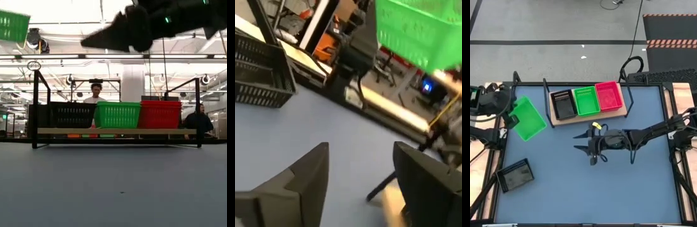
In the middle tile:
Input: Give the horizontal offset in the image from the fingertips to the loose black basket at pixel (x=258, y=69). (Unit: metres)
Output: 0.185 metres left.
Input: how much further forward from the jaw tips to the loose black basket at pixel (x=258, y=69)
(Unit: metres)
Output: 0.340 metres.
